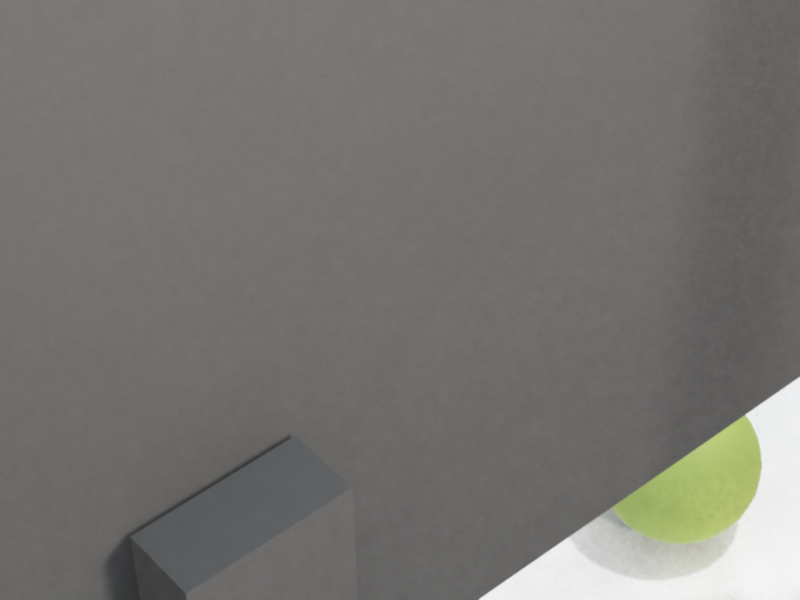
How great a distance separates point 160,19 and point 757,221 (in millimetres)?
286

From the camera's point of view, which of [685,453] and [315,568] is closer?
[315,568]

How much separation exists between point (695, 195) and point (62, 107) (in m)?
0.258

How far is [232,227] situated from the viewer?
1.668 ft

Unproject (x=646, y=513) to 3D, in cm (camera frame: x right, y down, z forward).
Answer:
(10.3, 8.9, 86.9)

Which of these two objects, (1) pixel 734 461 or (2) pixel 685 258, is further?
(1) pixel 734 461

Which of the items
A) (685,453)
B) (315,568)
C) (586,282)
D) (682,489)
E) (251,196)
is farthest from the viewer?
(682,489)

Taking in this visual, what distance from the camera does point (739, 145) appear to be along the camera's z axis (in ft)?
2.128

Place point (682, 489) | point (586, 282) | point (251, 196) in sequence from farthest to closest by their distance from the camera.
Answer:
point (682, 489), point (586, 282), point (251, 196)

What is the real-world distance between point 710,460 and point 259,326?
1.206 feet

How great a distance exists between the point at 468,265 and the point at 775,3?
0.413 ft

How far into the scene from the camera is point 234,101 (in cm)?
48.5

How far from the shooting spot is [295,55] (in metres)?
0.490

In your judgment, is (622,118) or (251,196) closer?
(251,196)

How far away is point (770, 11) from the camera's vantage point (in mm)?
619

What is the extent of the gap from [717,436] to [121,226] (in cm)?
43.6

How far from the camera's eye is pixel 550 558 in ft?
2.943

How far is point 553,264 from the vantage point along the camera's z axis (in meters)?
0.614

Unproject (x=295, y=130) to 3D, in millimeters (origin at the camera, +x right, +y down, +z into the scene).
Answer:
(-25, -41, 505)

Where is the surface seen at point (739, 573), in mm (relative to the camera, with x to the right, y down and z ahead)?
(145, 117, 889)

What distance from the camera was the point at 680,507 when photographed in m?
0.862

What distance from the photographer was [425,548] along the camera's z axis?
653 mm

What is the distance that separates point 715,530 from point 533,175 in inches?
13.23
